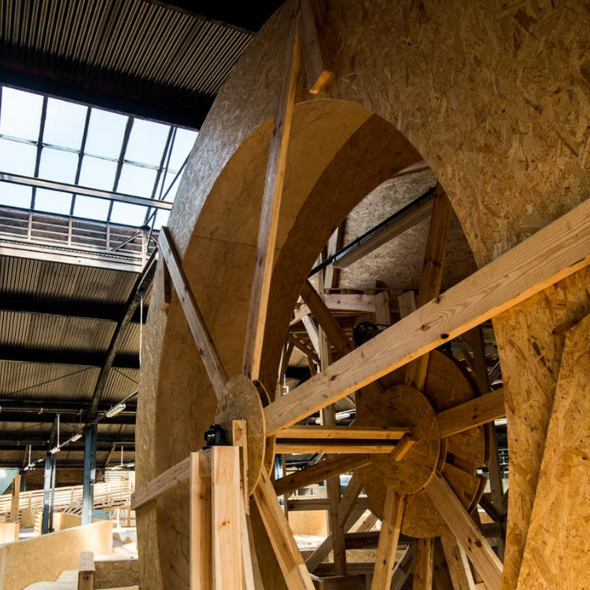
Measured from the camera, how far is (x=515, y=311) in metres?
2.17

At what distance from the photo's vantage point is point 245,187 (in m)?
5.27

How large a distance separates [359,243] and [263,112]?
157 inches

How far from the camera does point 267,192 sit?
394 centimetres

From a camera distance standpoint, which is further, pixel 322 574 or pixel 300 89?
pixel 322 574

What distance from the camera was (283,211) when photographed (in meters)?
5.96

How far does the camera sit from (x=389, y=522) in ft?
16.2

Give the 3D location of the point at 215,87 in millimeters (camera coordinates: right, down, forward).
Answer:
(-824, -2118, 6341)

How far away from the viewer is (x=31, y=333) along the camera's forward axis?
55.5 ft

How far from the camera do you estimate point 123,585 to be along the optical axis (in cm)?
758

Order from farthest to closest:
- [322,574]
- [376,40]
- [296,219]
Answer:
1. [322,574]
2. [296,219]
3. [376,40]

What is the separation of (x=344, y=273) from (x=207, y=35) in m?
4.11

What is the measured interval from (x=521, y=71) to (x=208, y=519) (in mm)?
2901

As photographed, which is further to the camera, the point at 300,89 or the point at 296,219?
the point at 296,219

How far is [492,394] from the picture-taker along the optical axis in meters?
4.29

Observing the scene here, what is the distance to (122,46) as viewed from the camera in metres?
5.80

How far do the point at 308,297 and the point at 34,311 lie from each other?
465 inches

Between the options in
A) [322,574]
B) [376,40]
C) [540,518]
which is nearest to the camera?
[540,518]

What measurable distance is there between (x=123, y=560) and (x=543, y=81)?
24.9ft

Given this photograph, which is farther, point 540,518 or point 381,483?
point 381,483

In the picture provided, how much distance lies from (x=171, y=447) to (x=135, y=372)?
51.1 feet

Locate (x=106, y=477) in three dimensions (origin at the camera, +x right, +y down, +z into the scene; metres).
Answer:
(-12.07, 11.66, 36.95)

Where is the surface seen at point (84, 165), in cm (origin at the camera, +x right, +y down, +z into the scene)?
(-496, -303, 1415)
